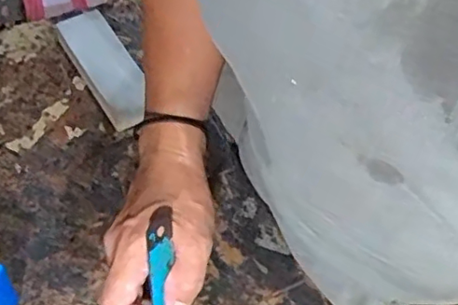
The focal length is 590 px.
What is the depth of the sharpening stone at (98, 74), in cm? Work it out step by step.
Endpoints: (73, 16), (141, 120)
Actual span: about 13.0 cm
Span in pixels = sqrt((141 - 73)^2 + (120 - 16)^2) = 124 px
Depth = focal length * actual span / span in pixels = 590 * 13.0 / 124 = 61.9 cm
